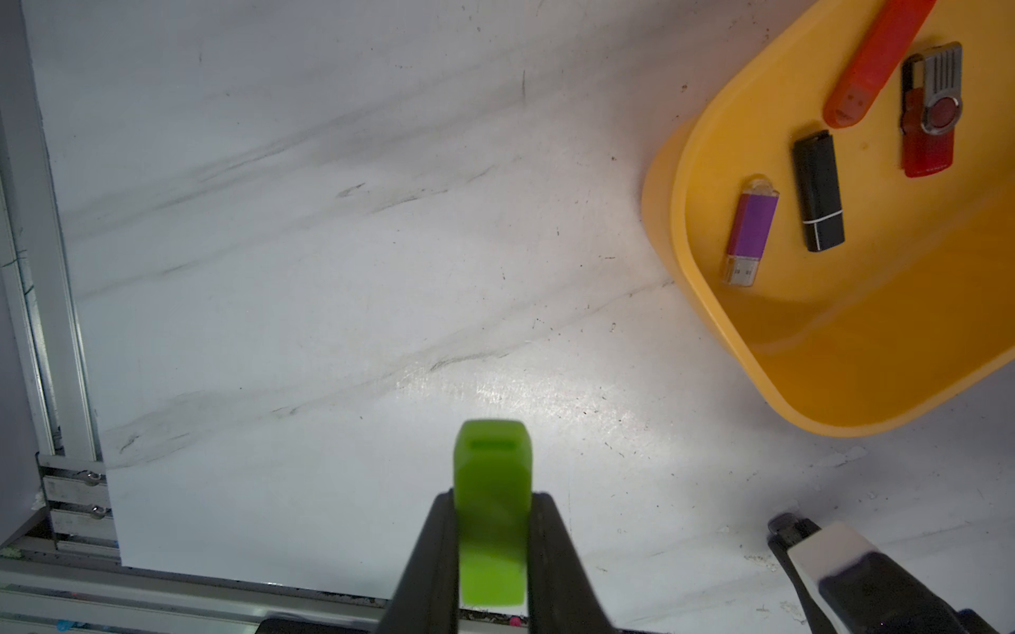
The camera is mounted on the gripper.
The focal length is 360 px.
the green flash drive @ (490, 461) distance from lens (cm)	8.1
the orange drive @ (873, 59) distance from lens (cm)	17.0
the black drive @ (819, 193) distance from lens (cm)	18.5
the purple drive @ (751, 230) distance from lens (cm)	19.0
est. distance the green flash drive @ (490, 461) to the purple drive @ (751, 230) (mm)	190
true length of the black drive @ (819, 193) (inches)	2.2
